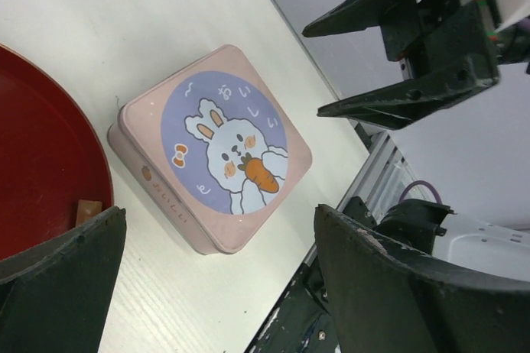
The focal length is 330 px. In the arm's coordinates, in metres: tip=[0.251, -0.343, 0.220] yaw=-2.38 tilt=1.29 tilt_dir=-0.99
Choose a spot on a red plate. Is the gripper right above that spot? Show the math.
Red plate: at (0, 162)
Going straight down, the gripper lands at: (104, 255)
Offset right in the image ≈ -0.099 m
Offset up in the image ≈ 0.073 m
Image right, in the arm's axes = (cos(yaw), sin(yaw)) = (cos(-2.38), sin(-2.38)) = (-0.724, -0.690)
Image up, in the arm's axes = (-sin(yaw), cos(yaw)) = (0.690, -0.724)
Move = offset right * image right + offset up * image up = -0.099 * (-0.724, -0.690) + 0.073 * (0.690, -0.724) = (0.122, 0.015) m
Target = tip + move = (0.251, -0.343) + (0.122, 0.015) = (0.373, -0.328) m
Distance to move = sqrt(0.122^2 + 0.015^2) = 0.123 m
Lined up (within 0.02 m)? 0.123 >= 0.02, so no
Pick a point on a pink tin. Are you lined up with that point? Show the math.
Pink tin: at (207, 143)
Going straight down, the gripper lands at: (104, 255)
Offset right in the image ≈ 0.079 m
Offset up in the image ≈ 0.114 m
Image right, in the arm's axes = (cos(yaw), sin(yaw)) = (cos(-2.38), sin(-2.38)) = (-0.724, -0.690)
Image up, in the arm's axes = (-sin(yaw), cos(yaw)) = (0.690, -0.724)
Move = offset right * image right + offset up * image up = 0.079 * (-0.724, -0.690) + 0.114 * (0.690, -0.724) = (0.021, -0.137) m
Target = tip + move = (0.251, -0.343) + (0.021, -0.137) = (0.272, -0.480) m
Distance to move = sqrt(0.021^2 + (-0.137)^2) = 0.139 m
Lined up (within 0.02 m)? 0.139 >= 0.02, so no
